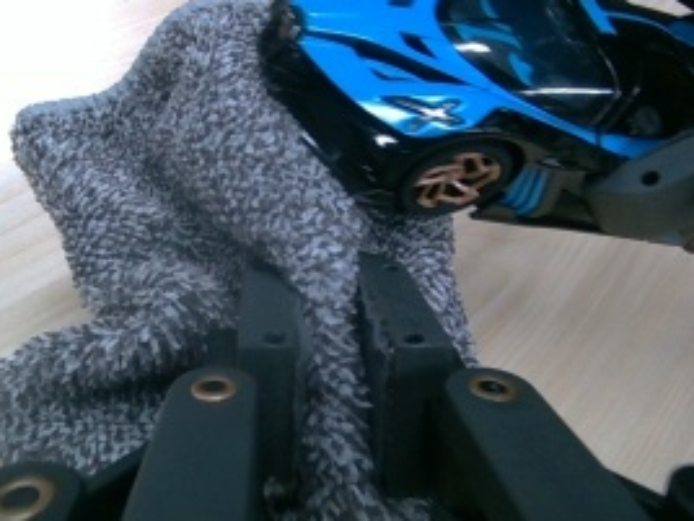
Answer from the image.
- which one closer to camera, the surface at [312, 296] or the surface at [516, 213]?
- the surface at [312, 296]
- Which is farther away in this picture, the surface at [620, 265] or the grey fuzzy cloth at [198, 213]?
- the surface at [620, 265]
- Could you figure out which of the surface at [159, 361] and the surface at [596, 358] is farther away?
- the surface at [596, 358]
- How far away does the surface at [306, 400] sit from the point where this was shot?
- 8.3 centimetres
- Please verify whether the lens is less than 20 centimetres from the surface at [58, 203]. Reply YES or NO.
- YES
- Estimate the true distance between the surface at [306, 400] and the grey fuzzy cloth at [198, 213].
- 4.1 centimetres
